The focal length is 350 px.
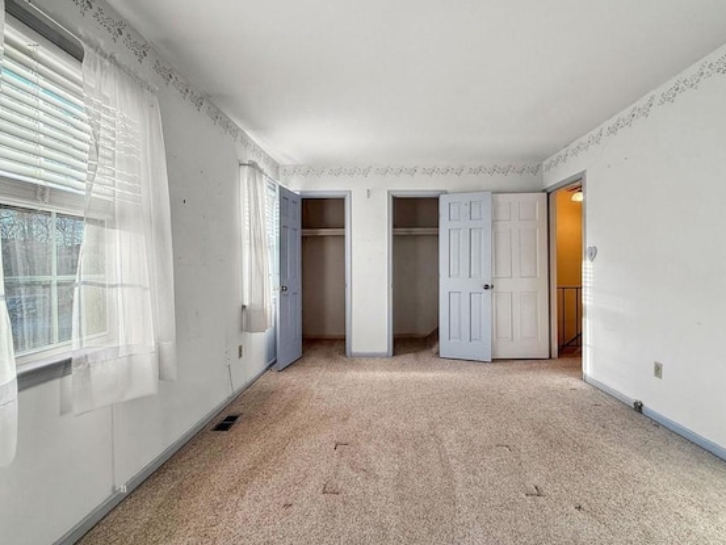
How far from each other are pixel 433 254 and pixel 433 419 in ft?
11.2

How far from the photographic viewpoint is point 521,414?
280 cm

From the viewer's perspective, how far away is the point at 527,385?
3460 mm

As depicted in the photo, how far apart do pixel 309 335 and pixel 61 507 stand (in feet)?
14.2

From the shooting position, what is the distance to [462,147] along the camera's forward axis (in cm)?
391

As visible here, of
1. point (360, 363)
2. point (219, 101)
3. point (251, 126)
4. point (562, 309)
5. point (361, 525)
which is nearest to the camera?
point (361, 525)

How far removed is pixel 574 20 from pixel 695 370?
92.6 inches

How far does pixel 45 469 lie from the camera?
148cm

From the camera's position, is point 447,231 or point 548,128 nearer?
point 548,128

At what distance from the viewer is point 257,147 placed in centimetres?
387

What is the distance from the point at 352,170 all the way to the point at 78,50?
3.23 meters

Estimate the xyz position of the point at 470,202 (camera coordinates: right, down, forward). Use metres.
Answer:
(1.38, -0.90, 4.38)

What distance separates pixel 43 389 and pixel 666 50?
374 centimetres

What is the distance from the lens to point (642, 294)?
2.73m

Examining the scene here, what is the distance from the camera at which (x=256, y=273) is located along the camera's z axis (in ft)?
11.3

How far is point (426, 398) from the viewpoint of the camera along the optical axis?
3155mm

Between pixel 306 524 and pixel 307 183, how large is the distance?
3854 mm

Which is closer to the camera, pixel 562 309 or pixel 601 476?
pixel 601 476

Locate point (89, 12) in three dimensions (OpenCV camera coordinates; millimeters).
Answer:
(-1310, -1256, 1708)

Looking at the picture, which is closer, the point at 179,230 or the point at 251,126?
the point at 179,230

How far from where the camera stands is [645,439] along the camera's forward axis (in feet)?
7.75

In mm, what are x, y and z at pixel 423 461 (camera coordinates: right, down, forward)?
(375, 1151, 2158)

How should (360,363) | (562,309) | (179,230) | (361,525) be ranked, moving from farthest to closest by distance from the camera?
(562,309)
(360,363)
(179,230)
(361,525)
